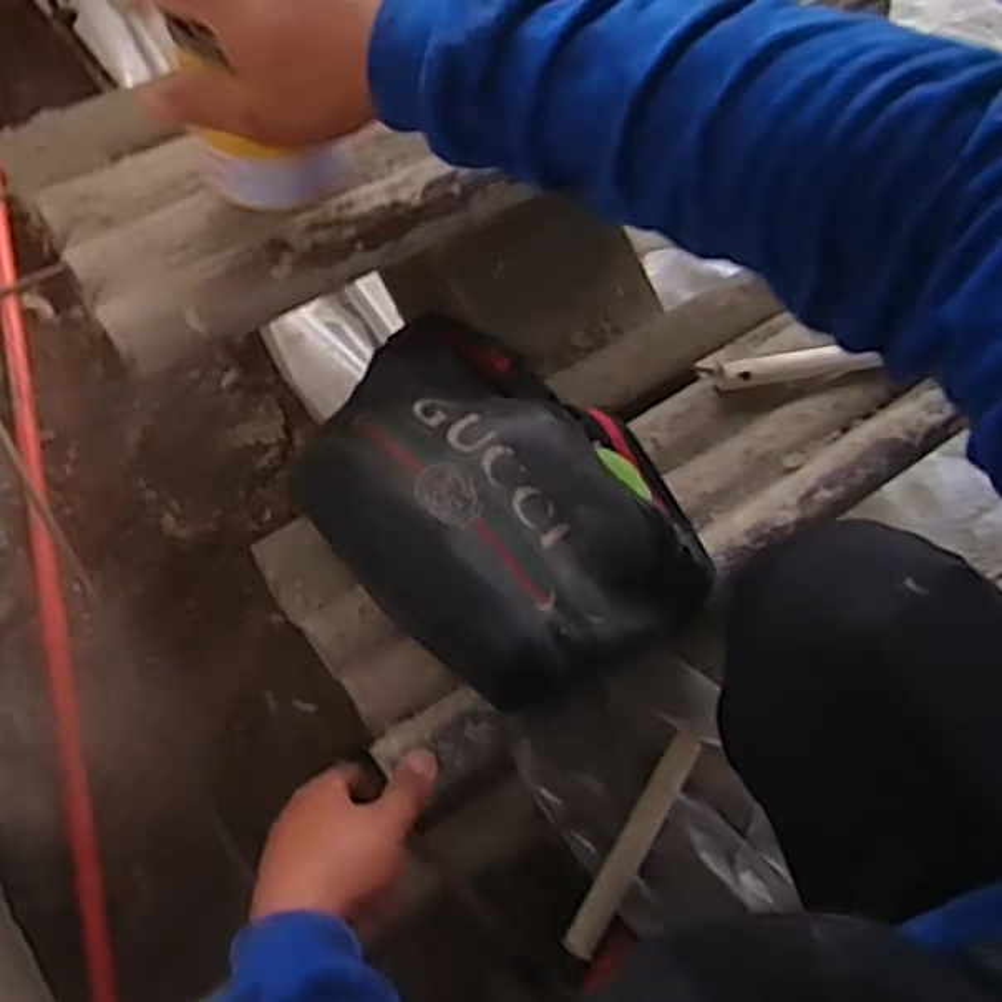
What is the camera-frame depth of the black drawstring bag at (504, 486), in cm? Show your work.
Opposite edges: (371, 361), (682, 624)
True size across the line of sight ~ 26.6 cm
Size in pixels = sqrt((682 - 371)**2 + (624 - 361)**2) = 407 px
Focal length ~ 980 px
Depth = focal length * true size / size in pixels = 980 * 26.6 / 407 = 64.0 cm
